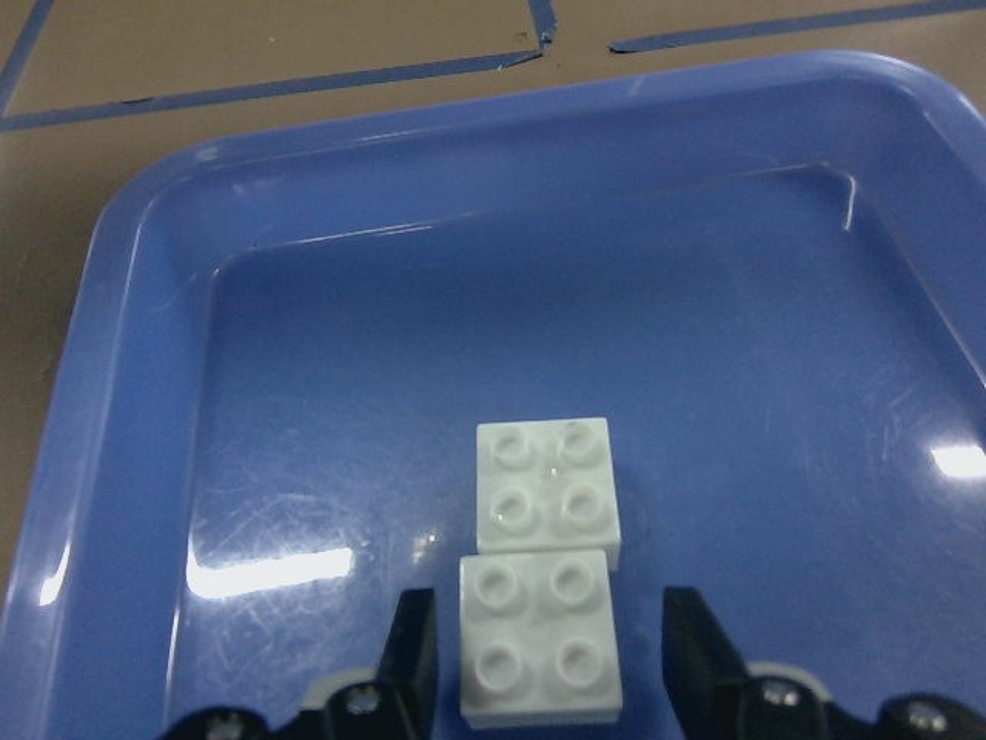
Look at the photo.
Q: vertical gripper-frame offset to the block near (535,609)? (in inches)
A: up: 0.3 inches
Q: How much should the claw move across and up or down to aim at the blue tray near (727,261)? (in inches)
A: right: 2.4 inches, up: 3.3 inches
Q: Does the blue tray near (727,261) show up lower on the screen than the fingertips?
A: no
